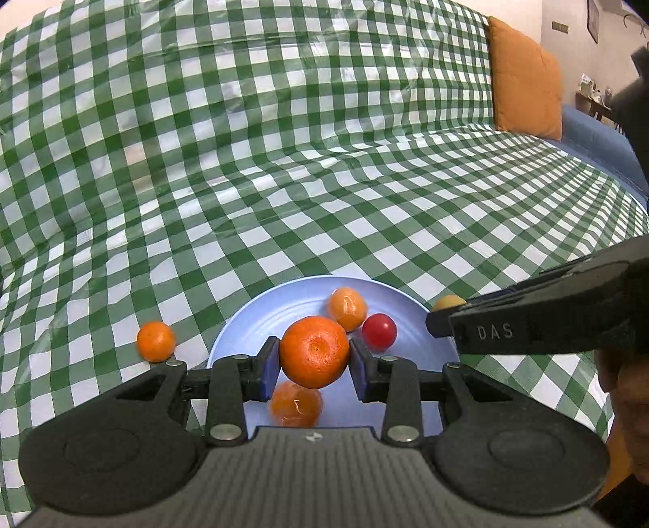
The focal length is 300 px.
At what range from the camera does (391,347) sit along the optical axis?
25.5 cm

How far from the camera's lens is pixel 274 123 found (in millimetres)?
508

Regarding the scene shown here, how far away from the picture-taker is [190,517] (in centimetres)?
3.4

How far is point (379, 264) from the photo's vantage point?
344 mm

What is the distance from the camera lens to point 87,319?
0.27 metres

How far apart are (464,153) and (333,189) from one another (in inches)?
15.05

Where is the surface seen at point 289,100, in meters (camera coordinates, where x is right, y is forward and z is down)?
(-0.050, 0.495, -0.315)

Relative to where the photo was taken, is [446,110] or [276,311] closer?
[276,311]

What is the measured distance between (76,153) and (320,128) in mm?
457

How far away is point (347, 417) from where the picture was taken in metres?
0.21

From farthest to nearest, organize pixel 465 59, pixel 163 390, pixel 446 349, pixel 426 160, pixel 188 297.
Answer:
1. pixel 465 59
2. pixel 426 160
3. pixel 188 297
4. pixel 446 349
5. pixel 163 390

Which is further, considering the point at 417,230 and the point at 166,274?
the point at 417,230

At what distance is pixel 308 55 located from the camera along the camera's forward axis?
46.7 cm

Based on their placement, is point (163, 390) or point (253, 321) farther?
point (253, 321)

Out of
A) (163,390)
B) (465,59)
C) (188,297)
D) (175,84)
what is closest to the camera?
(163,390)

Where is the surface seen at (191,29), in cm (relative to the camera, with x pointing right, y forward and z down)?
(-20.7, 34.7, -39.7)

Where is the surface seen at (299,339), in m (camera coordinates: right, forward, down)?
(-0.008, 0.141, 0.032)

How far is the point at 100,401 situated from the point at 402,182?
0.51 meters

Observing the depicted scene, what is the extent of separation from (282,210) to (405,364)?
1.125 feet

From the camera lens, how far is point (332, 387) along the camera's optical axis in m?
0.23

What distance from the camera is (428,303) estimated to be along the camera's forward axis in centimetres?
29.8

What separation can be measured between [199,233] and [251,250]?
0.09 metres

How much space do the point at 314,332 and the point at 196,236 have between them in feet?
0.97
